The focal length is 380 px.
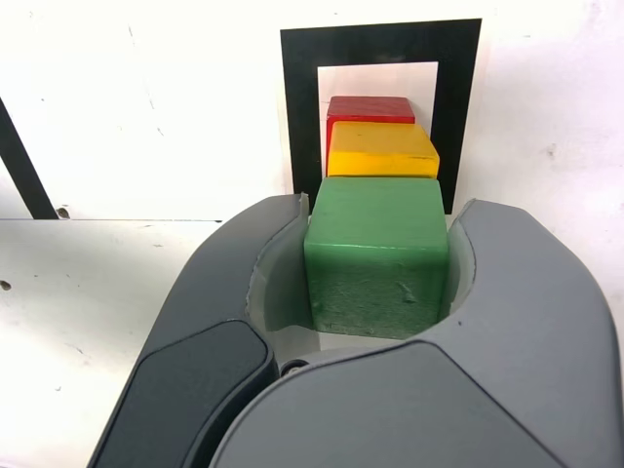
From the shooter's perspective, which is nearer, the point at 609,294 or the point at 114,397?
the point at 609,294

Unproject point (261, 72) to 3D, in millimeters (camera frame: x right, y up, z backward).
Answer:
(-25, 86, -202)

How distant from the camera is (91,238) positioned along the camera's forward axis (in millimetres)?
273

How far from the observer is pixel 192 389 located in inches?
2.54

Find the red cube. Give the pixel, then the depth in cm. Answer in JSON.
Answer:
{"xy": [369, 106], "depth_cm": 18.3}

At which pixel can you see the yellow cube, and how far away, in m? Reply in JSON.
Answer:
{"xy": [380, 150], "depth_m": 0.139}

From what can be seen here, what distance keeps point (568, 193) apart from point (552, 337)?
0.20 meters

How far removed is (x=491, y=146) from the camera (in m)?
0.21

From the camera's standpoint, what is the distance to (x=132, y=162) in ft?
0.78

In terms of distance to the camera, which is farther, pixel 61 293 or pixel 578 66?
pixel 61 293

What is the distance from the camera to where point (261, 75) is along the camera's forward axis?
0.20 metres

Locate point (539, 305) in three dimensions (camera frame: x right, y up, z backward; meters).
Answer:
(0.041, -0.013, -0.067)

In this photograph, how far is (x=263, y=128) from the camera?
218mm

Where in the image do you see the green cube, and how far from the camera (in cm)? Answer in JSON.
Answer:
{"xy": [376, 254], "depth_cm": 10.1}

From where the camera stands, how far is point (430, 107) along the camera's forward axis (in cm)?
20.4

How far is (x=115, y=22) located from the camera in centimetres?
19.6

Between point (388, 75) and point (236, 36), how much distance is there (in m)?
0.08

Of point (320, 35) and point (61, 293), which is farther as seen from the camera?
point (61, 293)

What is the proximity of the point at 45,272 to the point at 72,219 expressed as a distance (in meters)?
0.06
